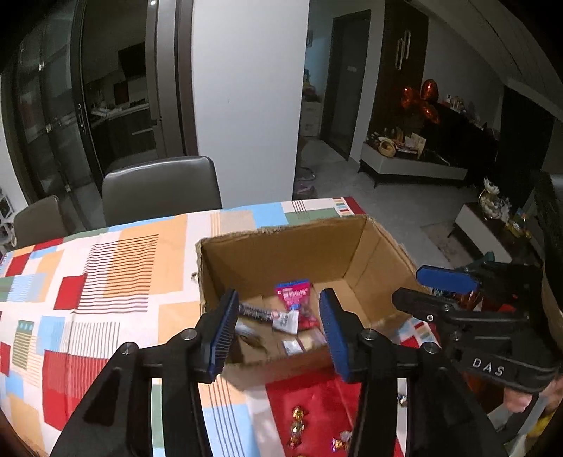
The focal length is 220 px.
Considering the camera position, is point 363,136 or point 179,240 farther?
point 363,136

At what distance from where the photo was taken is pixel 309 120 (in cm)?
309.0

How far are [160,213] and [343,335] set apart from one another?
598 mm

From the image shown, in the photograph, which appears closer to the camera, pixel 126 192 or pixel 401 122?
pixel 126 192

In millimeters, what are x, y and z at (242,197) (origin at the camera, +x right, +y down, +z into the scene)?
(-249, -285, 1435)

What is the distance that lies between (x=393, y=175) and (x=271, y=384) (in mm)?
2632

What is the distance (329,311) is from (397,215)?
6.810 ft

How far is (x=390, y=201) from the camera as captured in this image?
2005 millimetres

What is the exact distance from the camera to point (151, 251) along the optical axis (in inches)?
16.41

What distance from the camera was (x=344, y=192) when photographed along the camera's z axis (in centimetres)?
205.3

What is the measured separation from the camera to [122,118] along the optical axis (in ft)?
7.036

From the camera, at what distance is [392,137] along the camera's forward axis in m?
2.049

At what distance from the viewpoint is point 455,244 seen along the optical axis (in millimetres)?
1587

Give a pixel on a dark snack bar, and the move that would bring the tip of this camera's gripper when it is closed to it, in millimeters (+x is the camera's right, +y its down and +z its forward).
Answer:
[255, 311], offset (-34, 72, 173)

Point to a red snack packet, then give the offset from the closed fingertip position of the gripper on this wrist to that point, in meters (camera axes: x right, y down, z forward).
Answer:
(297,299), offset (0.029, 0.057, 0.190)

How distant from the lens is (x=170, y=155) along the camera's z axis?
1.268m

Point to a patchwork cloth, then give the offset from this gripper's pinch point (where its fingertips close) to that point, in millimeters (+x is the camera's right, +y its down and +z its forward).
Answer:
[106, 281], offset (-368, 56, 216)

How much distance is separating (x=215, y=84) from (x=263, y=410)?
4.139ft

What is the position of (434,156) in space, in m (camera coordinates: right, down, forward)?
(2.080, -1.103, 2.186)

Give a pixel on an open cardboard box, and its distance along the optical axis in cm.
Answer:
(282, 253), 28.6 cm
